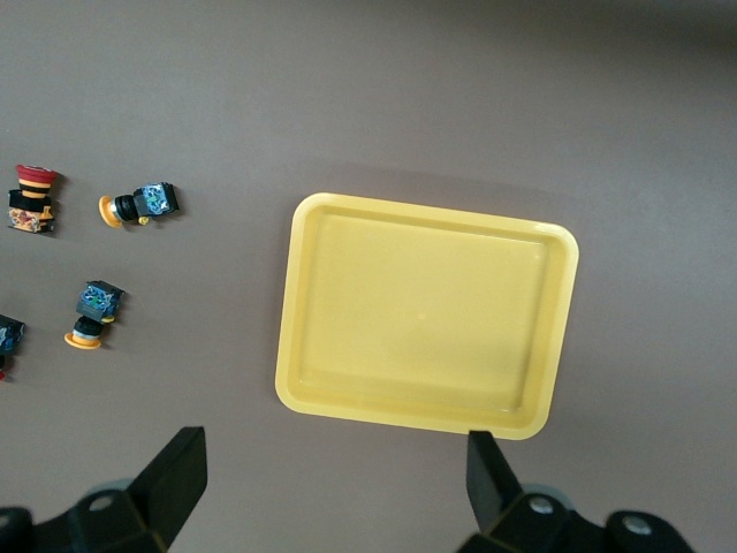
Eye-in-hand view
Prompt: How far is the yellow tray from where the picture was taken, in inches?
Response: 20.1 inches

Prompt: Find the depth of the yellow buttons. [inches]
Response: 20.7 inches

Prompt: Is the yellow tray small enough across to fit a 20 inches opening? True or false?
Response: True

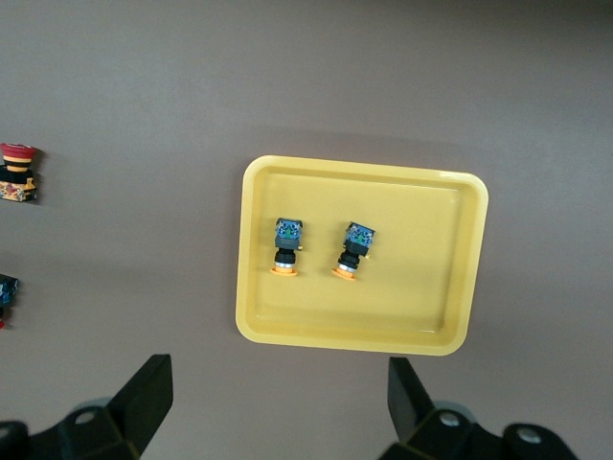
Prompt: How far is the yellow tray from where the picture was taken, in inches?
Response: 21.5 inches

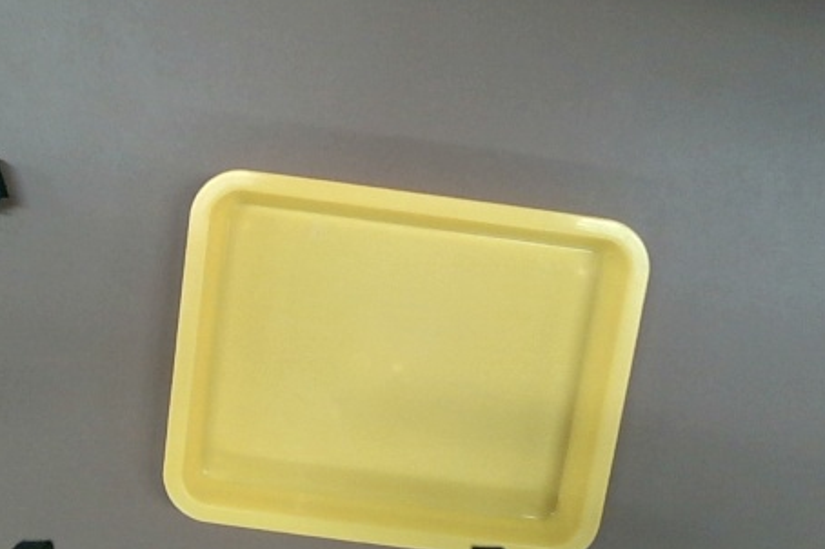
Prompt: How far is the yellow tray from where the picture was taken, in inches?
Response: 21.4 inches

